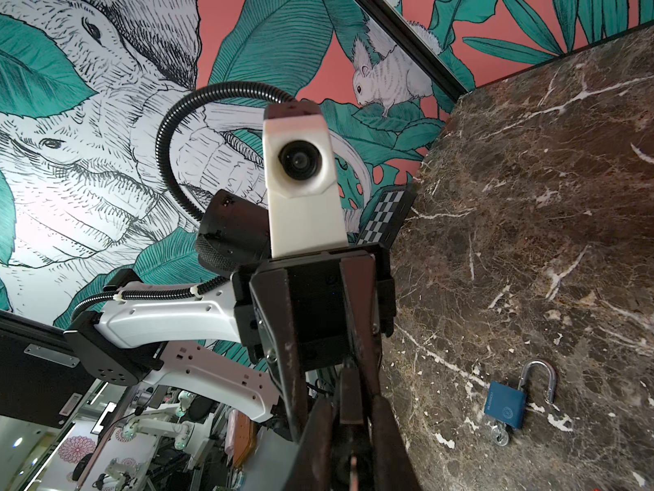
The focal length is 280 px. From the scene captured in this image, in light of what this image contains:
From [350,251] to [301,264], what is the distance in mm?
33

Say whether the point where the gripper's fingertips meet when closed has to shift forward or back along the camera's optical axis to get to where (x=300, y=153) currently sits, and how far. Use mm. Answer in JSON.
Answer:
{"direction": "forward", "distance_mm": 54}

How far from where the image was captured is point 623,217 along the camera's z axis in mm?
267

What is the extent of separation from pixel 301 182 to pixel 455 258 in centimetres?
38.7

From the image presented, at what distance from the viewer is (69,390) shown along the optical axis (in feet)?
2.50

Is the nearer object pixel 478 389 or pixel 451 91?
pixel 478 389

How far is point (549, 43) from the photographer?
0.48 m

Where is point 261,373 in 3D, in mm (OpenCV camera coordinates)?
(-112, 210, 486)

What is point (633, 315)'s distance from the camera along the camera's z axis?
0.23 meters

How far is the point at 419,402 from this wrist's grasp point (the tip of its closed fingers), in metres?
0.36

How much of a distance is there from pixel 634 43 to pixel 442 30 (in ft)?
1.20

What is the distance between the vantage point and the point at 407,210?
0.67 metres

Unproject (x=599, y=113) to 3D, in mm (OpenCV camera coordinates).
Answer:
(364, -165, 344)

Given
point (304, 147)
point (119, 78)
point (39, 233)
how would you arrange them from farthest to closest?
point (39, 233) > point (119, 78) > point (304, 147)

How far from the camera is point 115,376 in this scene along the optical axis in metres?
0.36

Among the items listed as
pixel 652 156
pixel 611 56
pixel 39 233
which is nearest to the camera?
pixel 652 156

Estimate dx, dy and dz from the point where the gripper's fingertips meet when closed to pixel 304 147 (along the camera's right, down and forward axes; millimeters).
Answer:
(-18, -100, 53)

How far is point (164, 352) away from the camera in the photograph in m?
0.41

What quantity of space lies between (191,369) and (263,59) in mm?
621

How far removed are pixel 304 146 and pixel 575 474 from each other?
0.33 meters

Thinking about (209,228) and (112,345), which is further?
(112,345)

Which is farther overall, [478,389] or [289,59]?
[289,59]

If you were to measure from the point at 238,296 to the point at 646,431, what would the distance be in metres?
0.32

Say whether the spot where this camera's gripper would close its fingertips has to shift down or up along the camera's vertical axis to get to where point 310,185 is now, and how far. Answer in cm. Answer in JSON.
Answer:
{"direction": "up", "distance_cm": 8.4}

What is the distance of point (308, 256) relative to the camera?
0.558ft

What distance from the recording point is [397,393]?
430mm

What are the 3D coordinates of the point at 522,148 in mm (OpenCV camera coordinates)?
(325, -150, 436)
